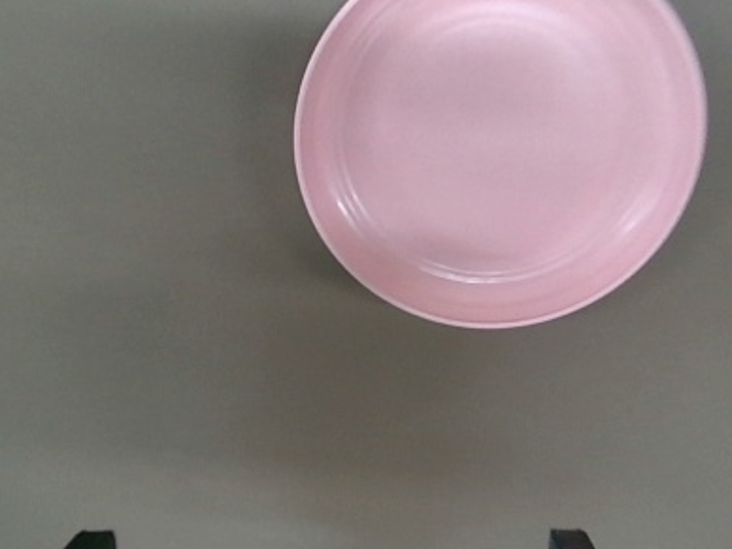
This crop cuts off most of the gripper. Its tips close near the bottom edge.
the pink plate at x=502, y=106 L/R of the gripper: right
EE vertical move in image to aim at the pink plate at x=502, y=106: up
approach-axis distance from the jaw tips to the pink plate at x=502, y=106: 0.22 metres
